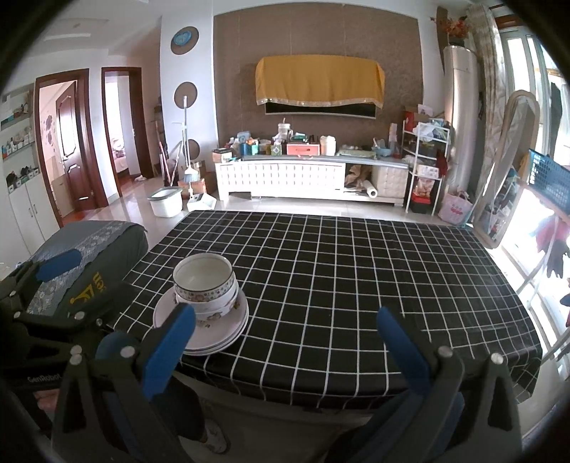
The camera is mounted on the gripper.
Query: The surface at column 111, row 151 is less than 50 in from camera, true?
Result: no
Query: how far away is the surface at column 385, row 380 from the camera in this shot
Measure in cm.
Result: I'd estimate 27.9 cm.
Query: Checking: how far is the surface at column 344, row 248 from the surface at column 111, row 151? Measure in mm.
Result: Around 3287 mm.
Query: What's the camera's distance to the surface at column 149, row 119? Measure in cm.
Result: Estimated at 262.0 cm.
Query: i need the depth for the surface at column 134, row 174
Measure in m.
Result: It's about 3.250 m away.
